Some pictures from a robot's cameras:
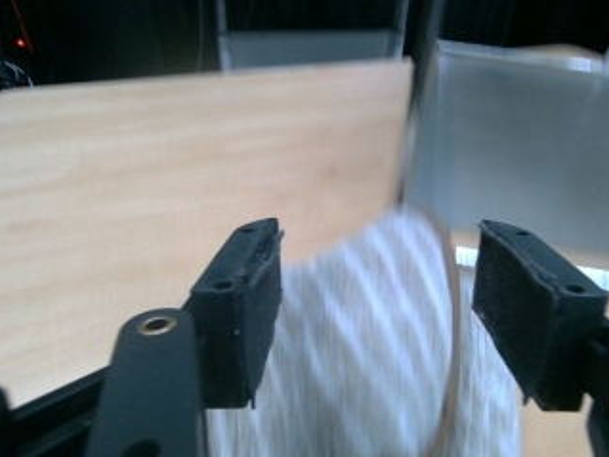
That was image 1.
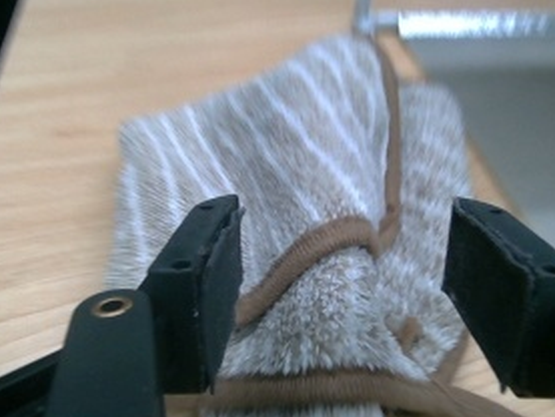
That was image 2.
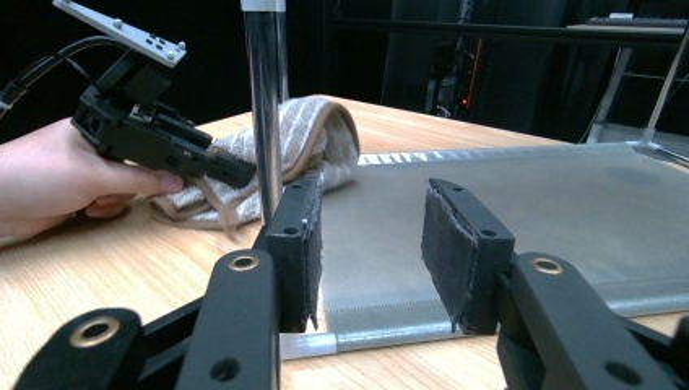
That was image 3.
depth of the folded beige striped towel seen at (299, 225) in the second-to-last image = 12.7 cm
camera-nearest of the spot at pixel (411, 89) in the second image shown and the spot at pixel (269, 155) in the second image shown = the spot at pixel (269, 155) in the second image shown
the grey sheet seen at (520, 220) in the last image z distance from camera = 31.8 cm
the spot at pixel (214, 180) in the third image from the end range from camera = 30.7 cm
